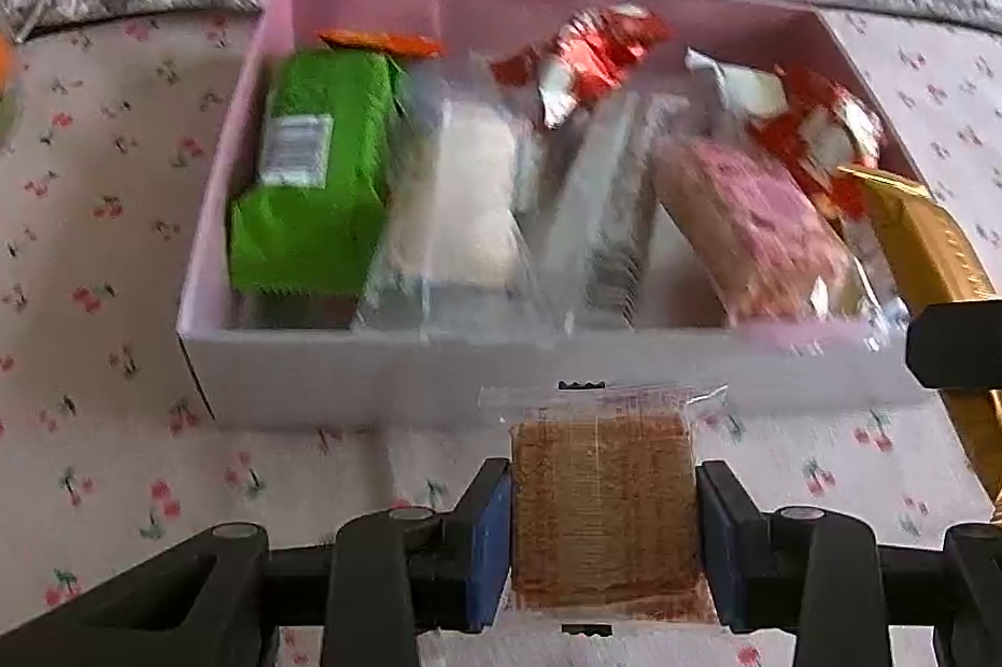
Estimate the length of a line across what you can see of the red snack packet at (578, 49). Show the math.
True size ≈ 3.2 cm
Edge pixels: (564, 24), (606, 95)
Size in pixels = √((606 − 564)² + (95 − 24)²) = 82 px
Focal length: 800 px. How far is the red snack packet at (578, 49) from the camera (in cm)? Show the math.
Depth = focal length × true size ÷ size in pixels = 800 × 3.2 ÷ 82 = 31.2 cm
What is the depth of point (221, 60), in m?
0.328
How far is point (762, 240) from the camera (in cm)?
23.0
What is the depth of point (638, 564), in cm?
13.1
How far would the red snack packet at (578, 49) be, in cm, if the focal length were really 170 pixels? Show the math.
Depth = focal length × true size ÷ size in pixels = 170 × 3.2 ÷ 82 = 6.6 cm
